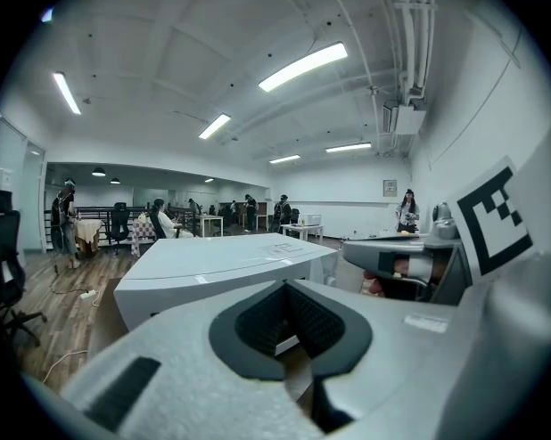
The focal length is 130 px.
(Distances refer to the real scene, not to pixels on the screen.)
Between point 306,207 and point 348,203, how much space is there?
1599 millimetres

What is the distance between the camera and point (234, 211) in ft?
16.606

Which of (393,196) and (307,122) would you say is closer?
(307,122)

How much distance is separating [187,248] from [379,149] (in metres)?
5.206

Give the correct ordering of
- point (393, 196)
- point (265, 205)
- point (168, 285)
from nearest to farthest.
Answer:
1. point (168, 285)
2. point (393, 196)
3. point (265, 205)

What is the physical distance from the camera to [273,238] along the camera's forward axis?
1.565ft

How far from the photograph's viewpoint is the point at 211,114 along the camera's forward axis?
2779mm

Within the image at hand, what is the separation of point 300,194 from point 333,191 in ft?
4.178

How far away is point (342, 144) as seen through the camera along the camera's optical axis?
3.686 metres

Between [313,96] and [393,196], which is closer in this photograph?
[313,96]

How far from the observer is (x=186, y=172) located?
11.563ft

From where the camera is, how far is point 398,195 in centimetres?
344.8

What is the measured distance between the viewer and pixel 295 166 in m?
5.340

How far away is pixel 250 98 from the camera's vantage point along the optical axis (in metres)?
2.347

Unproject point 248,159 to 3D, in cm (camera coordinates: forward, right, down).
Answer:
(493.1, -106.8, -235.1)

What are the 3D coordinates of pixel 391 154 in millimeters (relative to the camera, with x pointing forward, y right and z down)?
(3342, 3865, -2177)

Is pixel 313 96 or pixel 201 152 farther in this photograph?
pixel 201 152

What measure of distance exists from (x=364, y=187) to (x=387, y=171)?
988mm

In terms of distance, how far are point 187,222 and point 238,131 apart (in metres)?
3.321

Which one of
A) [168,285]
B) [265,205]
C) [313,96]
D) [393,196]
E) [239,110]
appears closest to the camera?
[168,285]

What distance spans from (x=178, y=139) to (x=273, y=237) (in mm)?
4565

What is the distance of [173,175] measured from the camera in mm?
3802

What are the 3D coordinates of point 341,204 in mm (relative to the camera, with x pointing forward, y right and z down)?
(4522, 2355, -559)
